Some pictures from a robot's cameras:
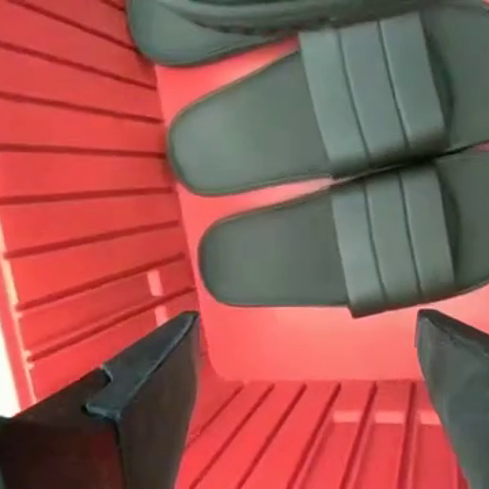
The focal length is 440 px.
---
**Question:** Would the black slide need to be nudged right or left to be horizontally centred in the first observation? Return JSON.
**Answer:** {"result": "left"}

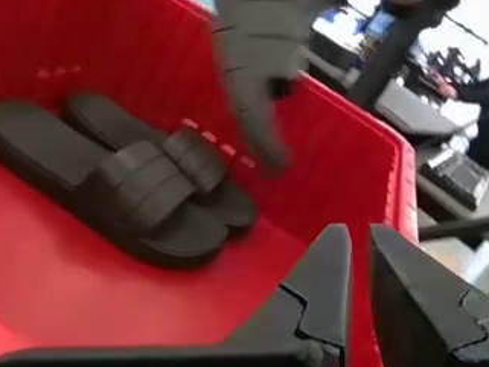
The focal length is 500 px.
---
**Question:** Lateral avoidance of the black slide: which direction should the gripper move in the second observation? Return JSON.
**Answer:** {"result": "right"}

